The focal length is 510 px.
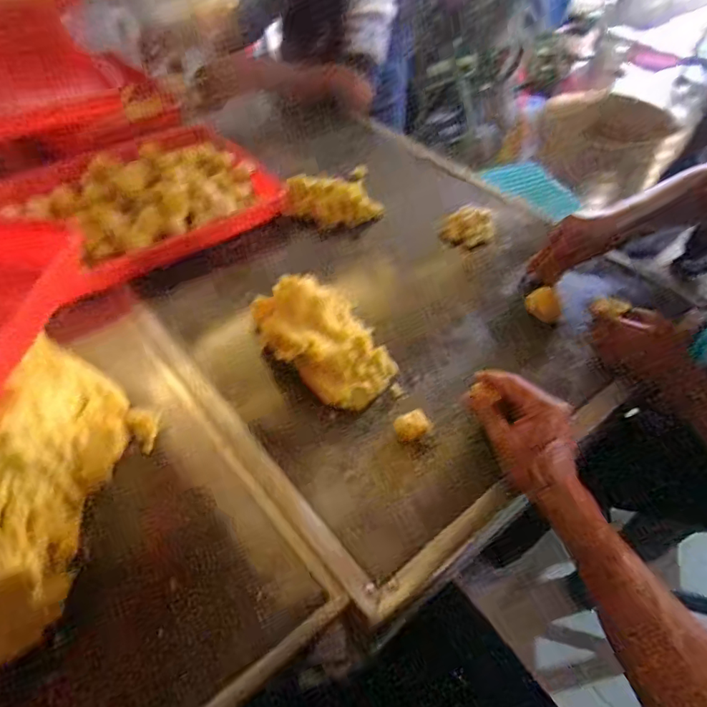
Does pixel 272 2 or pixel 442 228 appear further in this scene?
pixel 272 2

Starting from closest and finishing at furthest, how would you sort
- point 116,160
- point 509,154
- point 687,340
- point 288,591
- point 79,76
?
point 288,591
point 687,340
point 116,160
point 79,76
point 509,154

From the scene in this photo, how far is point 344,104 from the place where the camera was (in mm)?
1090

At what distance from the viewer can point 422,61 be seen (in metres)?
2.201

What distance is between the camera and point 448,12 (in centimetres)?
203.4

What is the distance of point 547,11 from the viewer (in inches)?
72.65

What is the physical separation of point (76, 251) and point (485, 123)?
176.3 cm

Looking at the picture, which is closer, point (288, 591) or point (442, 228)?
point (288, 591)

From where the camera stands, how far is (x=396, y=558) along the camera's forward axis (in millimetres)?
458

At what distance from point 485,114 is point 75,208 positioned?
1701 mm

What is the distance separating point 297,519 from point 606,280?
54.5 cm

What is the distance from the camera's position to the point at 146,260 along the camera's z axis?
714mm

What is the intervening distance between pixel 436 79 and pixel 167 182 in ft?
5.609

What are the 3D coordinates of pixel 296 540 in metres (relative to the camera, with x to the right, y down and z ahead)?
(-0.054, 0.179, 0.478)

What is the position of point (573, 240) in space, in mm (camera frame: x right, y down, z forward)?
(315, -162, 728)

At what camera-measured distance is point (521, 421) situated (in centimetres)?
49.6

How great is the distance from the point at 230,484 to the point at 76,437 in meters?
0.156

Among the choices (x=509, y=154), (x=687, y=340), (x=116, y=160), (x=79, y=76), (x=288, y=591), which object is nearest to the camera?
(x=288, y=591)

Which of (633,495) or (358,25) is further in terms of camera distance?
(633,495)

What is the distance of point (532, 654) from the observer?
992 millimetres

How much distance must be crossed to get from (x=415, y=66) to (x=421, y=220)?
145.5 centimetres

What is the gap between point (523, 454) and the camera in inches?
19.48

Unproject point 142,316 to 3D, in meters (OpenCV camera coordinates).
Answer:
(-0.271, -0.046, 0.655)
